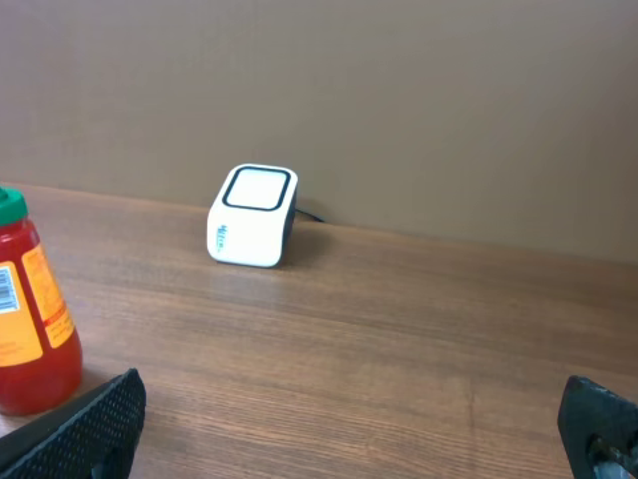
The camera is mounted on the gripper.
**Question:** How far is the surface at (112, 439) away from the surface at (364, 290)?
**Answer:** 406 mm

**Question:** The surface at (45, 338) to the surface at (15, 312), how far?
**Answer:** 27 mm

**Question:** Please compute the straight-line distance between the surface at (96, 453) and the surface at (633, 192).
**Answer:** 658 mm

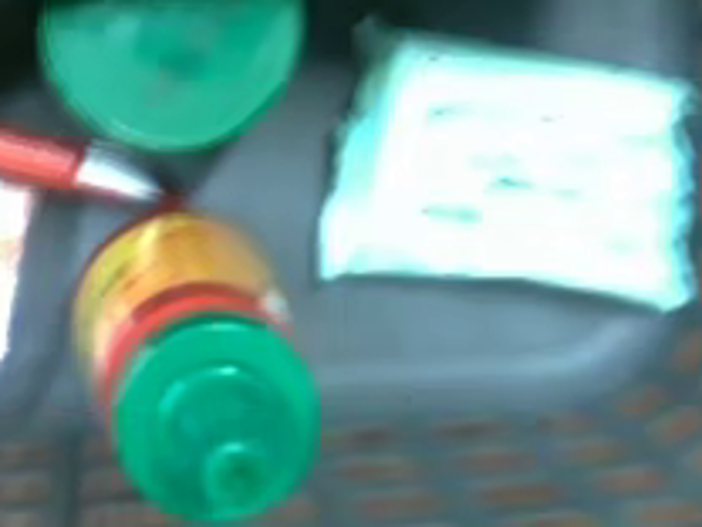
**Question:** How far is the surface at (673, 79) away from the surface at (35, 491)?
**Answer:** 246 mm

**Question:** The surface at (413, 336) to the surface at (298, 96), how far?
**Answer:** 90 mm

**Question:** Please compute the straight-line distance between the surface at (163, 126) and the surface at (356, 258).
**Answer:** 98 mm

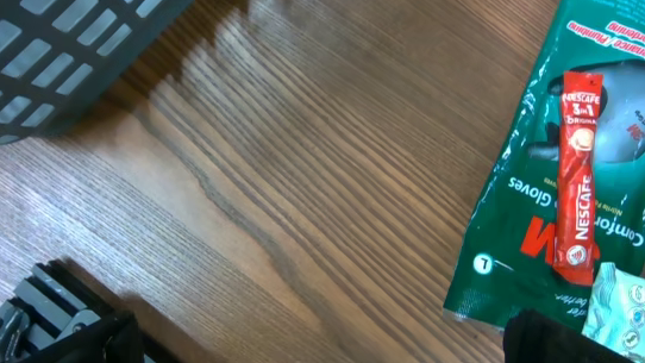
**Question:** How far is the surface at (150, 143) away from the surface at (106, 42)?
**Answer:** 79 mm

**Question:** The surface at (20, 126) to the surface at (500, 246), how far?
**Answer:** 333 mm

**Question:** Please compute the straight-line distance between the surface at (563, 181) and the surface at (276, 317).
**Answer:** 235 mm

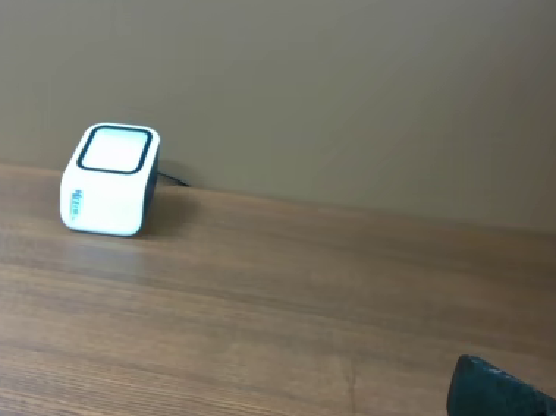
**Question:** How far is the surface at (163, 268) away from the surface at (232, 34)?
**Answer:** 287 mm

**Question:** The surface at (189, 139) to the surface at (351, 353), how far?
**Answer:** 346 mm

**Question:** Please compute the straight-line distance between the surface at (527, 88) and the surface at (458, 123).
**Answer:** 81 mm

